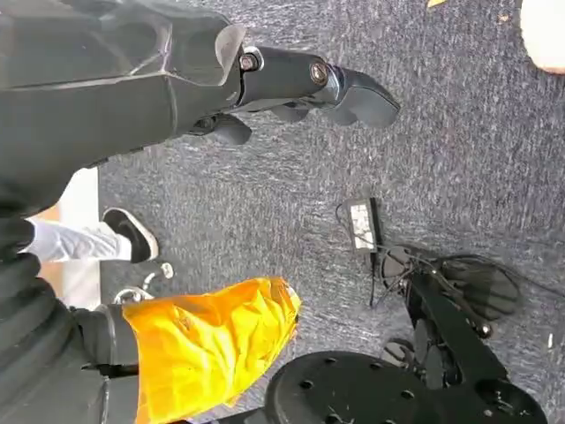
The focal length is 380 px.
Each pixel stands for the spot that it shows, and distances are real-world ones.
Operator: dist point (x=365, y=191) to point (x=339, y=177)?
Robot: about 2.5 in
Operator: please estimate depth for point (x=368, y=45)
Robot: about 28.3 in
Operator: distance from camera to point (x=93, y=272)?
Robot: about 54.4 in
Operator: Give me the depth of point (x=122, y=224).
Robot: about 47.2 in
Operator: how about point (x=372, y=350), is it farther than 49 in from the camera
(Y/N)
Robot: N
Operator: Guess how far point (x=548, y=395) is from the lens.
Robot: about 24.0 in
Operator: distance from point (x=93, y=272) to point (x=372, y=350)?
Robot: about 41.5 in
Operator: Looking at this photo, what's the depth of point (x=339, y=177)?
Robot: about 31.3 in
